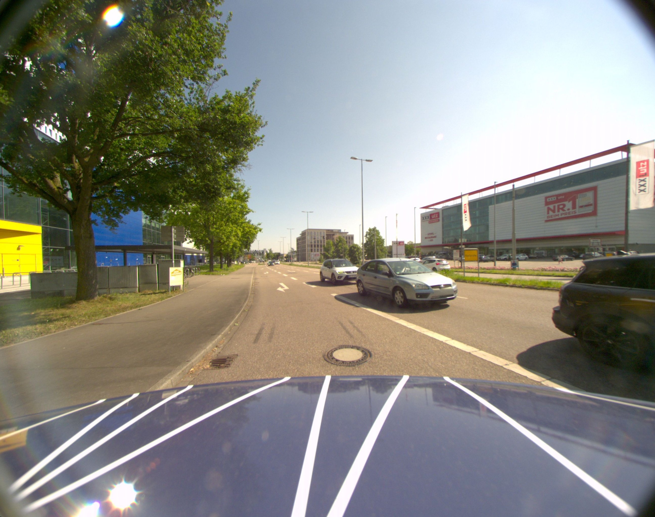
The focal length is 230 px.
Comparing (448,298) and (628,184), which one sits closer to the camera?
(448,298)

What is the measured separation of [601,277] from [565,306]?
566 millimetres

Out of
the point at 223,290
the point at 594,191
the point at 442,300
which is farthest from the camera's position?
the point at 594,191

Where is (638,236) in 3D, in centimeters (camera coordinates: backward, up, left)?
(-5832, 633, -7846)

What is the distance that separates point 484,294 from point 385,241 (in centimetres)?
5066

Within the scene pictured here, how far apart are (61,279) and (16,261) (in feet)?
68.5

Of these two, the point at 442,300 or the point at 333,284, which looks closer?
the point at 442,300

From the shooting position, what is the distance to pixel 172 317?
21.2ft

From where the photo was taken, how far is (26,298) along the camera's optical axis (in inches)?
438

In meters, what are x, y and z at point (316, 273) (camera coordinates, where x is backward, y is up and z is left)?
(-26.14, -1.45, 1.42)

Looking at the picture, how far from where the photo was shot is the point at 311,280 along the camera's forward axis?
18.6m

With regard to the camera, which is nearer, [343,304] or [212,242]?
[343,304]

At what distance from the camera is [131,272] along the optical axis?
1133 cm

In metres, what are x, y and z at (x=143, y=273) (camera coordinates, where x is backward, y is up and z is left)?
(-11.52, -0.61, 9.28)

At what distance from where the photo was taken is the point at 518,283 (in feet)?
31.9

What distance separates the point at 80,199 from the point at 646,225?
103722mm

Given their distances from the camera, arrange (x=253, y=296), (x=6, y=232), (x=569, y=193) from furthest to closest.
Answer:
(x=569, y=193) > (x=6, y=232) > (x=253, y=296)

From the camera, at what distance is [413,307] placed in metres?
6.27

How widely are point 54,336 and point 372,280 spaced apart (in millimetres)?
8261

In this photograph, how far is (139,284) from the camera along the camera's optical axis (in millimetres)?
11461

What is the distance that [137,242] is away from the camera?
1755 inches

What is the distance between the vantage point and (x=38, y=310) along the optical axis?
8343 millimetres

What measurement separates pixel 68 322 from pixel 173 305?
2508 millimetres
